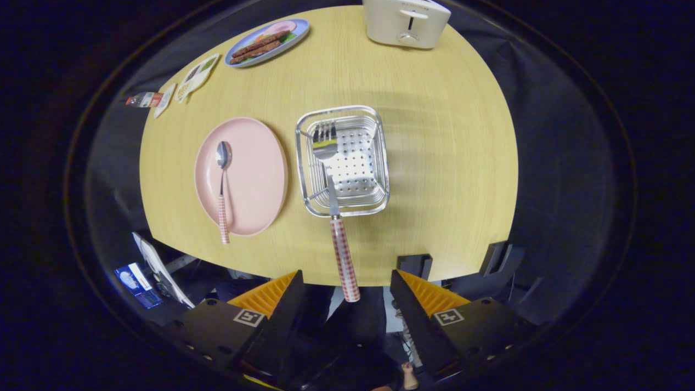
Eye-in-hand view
Input: Report the depth value at the wooden table @ column 435, row 163. Use centimeters.
Output: approx. 22.4 centimetres
Input: Camera-to-pink plate @ column 259, row 179 range, in centimeters?
Output: approx. 25.1 centimetres
Input: Give me the depth of point column 299, row 90. Use centimeters.
Output: approx. 22.2 centimetres
Input: Out of point column 416, row 109 and the spoon @ column 222, row 190, which one is the farther away?
Output: the spoon @ column 222, row 190
Input: For point column 461, row 240 and point column 327, row 276, which is farther from the camera?
Output: point column 327, row 276
